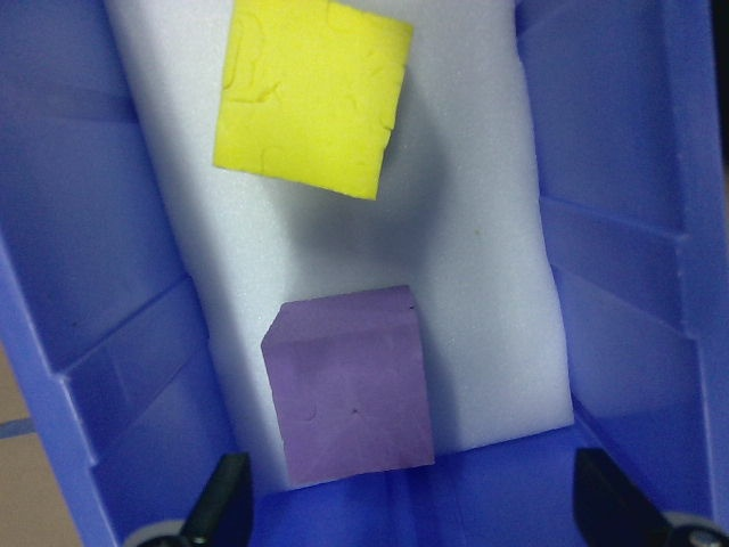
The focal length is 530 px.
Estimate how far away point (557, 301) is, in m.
0.252
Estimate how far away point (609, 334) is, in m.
0.203
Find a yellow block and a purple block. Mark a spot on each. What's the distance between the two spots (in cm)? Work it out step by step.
Yellow block: pixel (314, 67), depth ≈ 17.4 cm
Purple block: pixel (343, 356), depth ≈ 19.5 cm
Difference in the image plane ≈ 9.9 cm
Depth difference = 19.5 − 17.4 = 2.1 cm
Distance = √(difference in the image plane² + depth difference²) = √(9.9² + 2.1²) = 10.1 cm
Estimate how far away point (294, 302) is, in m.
0.247
